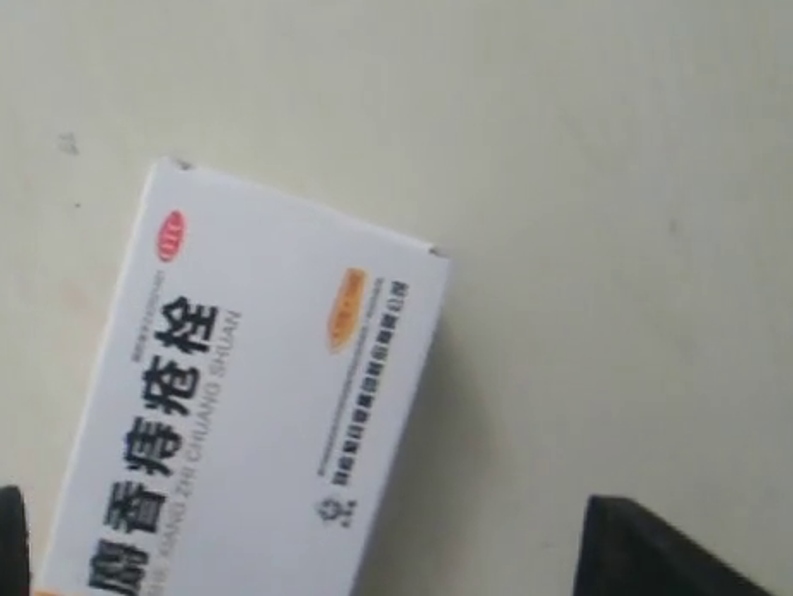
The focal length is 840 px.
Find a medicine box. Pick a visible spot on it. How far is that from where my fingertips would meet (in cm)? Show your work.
Where the fingertips would meet: pixel (317, 553), depth: about 12.0 cm
Medicine box: pixel (249, 504), depth: about 15.7 cm
Ahead = object depth - fingertip depth = 15.7 - 12.0 = 3.7 cm
Right of the fingertips: about -1.2 cm
Down from the fingertips: about 0.1 cm
Straight-line distance = sqrt(ahead^2 + right^2 + down^2) = sqrt(3.7^2 + (-1.2)^2 + 0.1^2) = 3.9 cm
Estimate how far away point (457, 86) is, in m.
0.18
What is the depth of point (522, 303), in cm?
19.4
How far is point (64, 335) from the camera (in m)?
0.18
